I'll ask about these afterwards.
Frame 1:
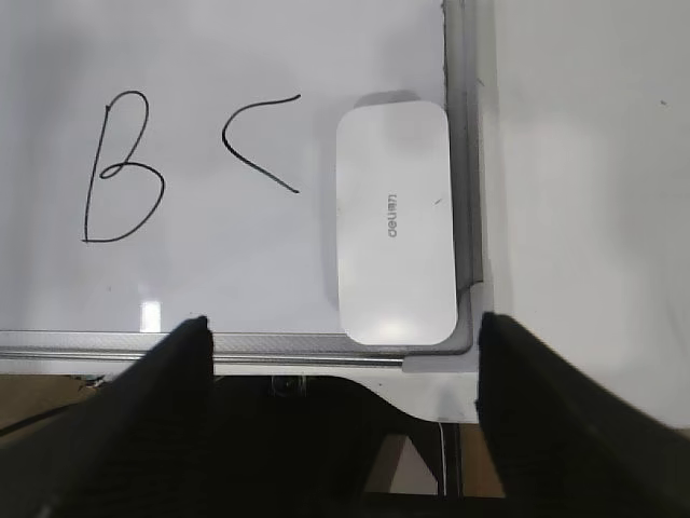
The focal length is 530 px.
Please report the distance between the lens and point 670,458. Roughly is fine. about 3 inches
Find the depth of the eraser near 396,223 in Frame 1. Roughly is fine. about 11 inches
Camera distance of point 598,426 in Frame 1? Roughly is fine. about 3 inches
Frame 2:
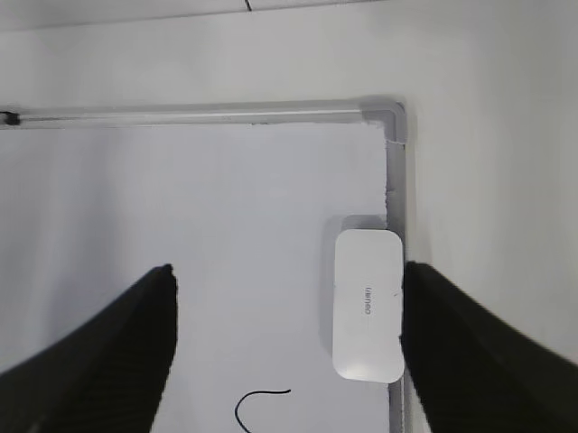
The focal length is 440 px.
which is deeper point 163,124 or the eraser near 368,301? point 163,124
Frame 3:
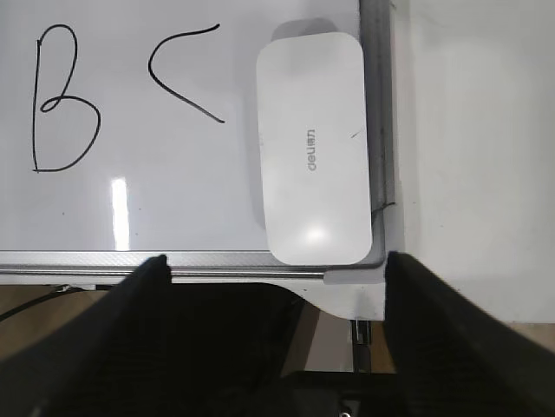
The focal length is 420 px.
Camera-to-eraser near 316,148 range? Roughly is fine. about 9 inches
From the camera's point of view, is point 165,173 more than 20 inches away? no
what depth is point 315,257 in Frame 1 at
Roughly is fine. about 12 inches
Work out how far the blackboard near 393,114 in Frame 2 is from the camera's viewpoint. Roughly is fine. about 18 inches
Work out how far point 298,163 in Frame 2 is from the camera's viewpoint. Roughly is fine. about 18 inches
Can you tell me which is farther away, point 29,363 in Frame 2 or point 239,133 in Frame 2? point 239,133 in Frame 2
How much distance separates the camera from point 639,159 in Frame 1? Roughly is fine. about 12 inches
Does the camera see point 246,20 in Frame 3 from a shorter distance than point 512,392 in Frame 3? no
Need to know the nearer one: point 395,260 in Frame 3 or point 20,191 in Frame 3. point 395,260 in Frame 3
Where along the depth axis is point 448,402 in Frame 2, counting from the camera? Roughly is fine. about 4 inches
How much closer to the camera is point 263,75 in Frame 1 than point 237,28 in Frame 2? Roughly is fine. 7 inches
